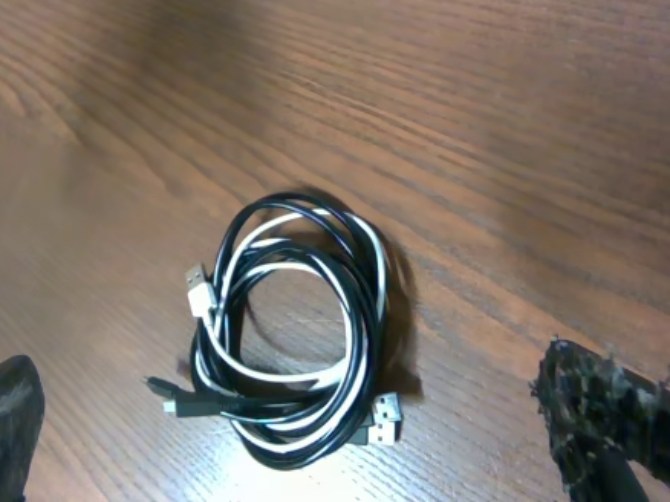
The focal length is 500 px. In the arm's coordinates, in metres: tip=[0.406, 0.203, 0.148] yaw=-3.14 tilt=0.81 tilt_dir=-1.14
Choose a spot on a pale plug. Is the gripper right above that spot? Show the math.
Pale plug: pixel (386, 418)
Spot straight below the gripper: (411, 387)
Gap right in the picture ~ -0.010 m
Gap up in the picture ~ -0.013 m
Picture right, in the arm's axes = (cos(yaw), sin(yaw)) = (cos(-3.14), sin(-3.14)) = (-1.000, -0.002)
Picture up, in the arm's axes = (-sin(yaw), cos(yaw)) = (0.002, -1.000)
Move = gap right * picture right + gap up * picture up = -0.010 * (-1.000, -0.002) + (-0.013) * (0.002, -1.000) = (0.010, 0.013) m
New position = tip + move = (0.406, 0.203) + (0.010, 0.013) = (0.416, 0.216) m
Distance to move = sqrt(0.010**2 + 0.013**2) = 0.016 m
Lined up (within 0.02 m)? 0.016 < 0.02, so yes
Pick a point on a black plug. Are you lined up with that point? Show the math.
Black plug: pixel (167, 392)
Spot straight below the gripper: (411, 387)
Gap right in the picture ~ -0.117 m
Gap up in the picture ~ -0.004 m
Picture right, in the arm's axes = (cos(yaw), sin(yaw)) = (cos(-3.14), sin(-3.14)) = (-1.000, -0.002)
Picture up, in the arm's axes = (-sin(yaw), cos(yaw)) = (0.002, -1.000)
Move = gap right * picture right + gap up * picture up = -0.117 * (-1.000, -0.002) + (-0.004) * (0.002, -1.000) = (0.117, 0.004) m
New position = tip + move = (0.406, 0.203) + (0.117, 0.004) = (0.523, 0.207) m
Distance to move = sqrt(0.117**2 + 0.004**2) = 0.117 m
Lined up (within 0.02 m)? 0.117 >= 0.02, so no
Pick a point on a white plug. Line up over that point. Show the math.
White plug: pixel (198, 288)
Spot straight below the gripper: (411, 387)
Gap right in the picture ~ -0.102 m
Gap up in the picture ~ 0.048 m
Picture right, in the arm's axes = (cos(yaw), sin(yaw)) = (cos(-3.14), sin(-3.14)) = (-1.000, -0.002)
Picture up, in the arm's axes = (-sin(yaw), cos(yaw)) = (0.002, -1.000)
Move = gap right * picture right + gap up * picture up = -0.102 * (-1.000, -0.002) + 0.048 * (0.002, -1.000) = (0.102, -0.048) m
New position = tip + move = (0.406, 0.203) + (0.102, -0.048) = (0.508, 0.155) m
Distance to move = sqrt(0.102**2 + (-0.048)**2) = 0.113 m
Lined up already (within 0.02 m)? 0.113 >= 0.02, so no
